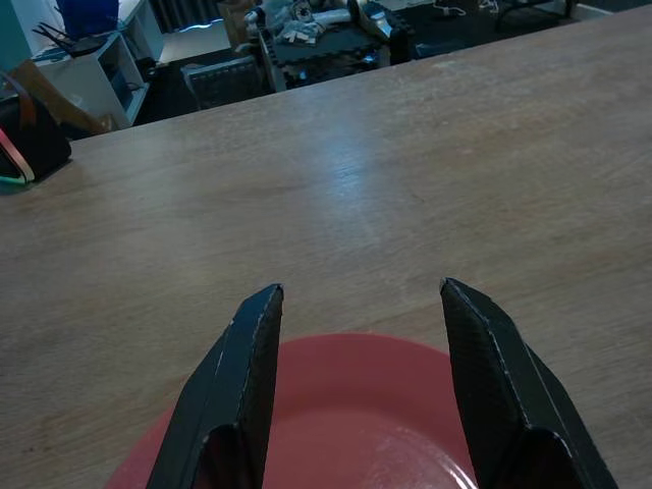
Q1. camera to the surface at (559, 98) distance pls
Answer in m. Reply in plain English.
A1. Close to 0.431 m.

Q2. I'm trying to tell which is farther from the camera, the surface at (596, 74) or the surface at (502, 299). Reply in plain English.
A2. That's the surface at (596, 74).

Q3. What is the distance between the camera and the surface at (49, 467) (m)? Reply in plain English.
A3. 0.214 m or so.

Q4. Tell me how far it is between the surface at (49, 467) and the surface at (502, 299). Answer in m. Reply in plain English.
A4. 0.258 m

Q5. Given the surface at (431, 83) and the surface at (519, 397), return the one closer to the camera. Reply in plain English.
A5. Looks like the surface at (519, 397).

